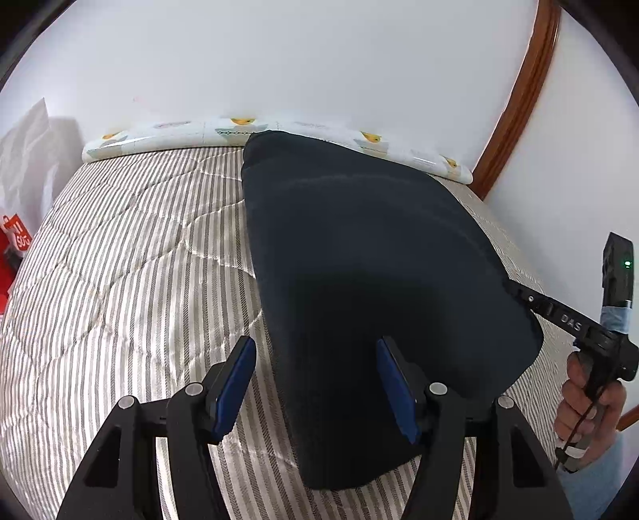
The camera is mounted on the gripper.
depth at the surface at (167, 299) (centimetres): 17.3
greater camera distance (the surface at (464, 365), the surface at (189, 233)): surface at (189, 233)
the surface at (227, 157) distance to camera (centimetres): 33.0
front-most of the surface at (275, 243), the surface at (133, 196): surface at (275, 243)
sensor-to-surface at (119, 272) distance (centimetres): 17.3
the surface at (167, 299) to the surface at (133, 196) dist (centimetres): 17.6
